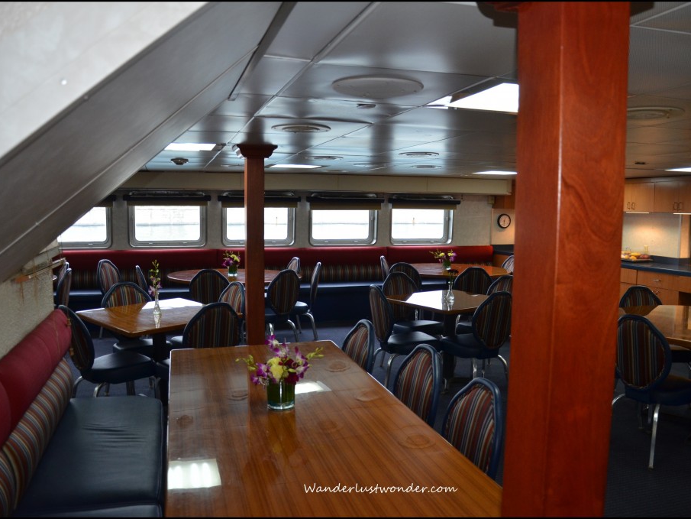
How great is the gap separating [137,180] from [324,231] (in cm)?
313

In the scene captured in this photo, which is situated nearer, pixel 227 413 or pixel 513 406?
pixel 513 406

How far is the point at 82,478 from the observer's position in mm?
2673

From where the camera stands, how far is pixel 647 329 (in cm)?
373

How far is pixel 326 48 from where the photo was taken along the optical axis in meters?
2.14

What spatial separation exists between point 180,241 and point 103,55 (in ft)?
27.6

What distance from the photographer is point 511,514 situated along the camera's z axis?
145cm

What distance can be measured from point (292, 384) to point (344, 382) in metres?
0.51

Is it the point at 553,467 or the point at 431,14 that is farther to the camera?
the point at 431,14

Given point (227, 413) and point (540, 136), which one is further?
point (227, 413)

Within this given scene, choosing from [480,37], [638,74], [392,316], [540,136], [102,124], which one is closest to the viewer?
[540,136]

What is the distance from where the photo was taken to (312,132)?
14.2ft

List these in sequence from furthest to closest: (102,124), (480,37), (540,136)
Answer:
(480,37) → (102,124) → (540,136)

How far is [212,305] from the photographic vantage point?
14.3 feet

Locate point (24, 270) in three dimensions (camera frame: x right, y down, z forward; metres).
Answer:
(-1.76, 0.06, 3.18)

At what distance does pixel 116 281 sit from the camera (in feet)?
25.3

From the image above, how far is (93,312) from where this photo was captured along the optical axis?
5.10 m

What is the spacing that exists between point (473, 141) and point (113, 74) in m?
3.94

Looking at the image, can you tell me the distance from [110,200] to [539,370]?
27.6ft

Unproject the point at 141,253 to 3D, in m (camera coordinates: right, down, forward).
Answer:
(-3.09, -0.09, 8.76)

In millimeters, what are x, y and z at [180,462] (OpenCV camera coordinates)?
(-608, 750, 2127)

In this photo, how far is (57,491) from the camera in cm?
257

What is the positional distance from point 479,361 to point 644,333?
278cm
